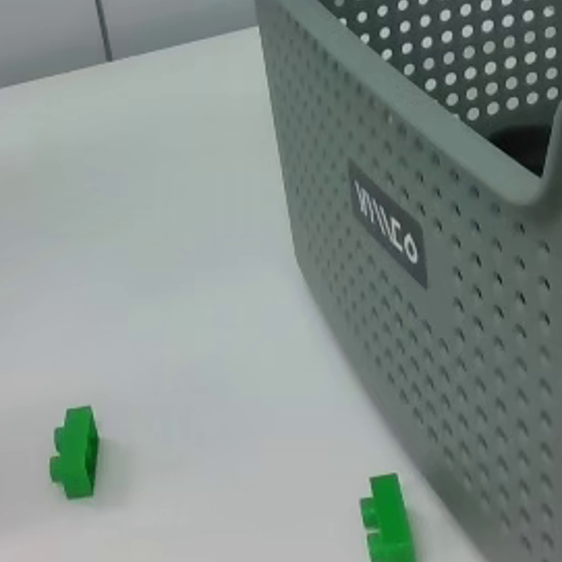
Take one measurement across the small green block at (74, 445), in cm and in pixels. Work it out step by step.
Physical span ≈ 3.2 cm
Opposite edges: (74, 409), (74, 498)
Apparent span = 498 - 409 = 89 px
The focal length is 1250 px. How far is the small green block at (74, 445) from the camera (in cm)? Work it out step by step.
Depth = focal length × physical span / apparent span = 1250 × 3.2 / 89 = 44.9 cm
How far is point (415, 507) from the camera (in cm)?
41.5
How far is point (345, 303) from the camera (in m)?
0.449
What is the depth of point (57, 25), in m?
0.775
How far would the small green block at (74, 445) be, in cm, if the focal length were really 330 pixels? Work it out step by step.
Depth = focal length × physical span / apparent span = 330 × 3.2 / 89 = 11.9 cm
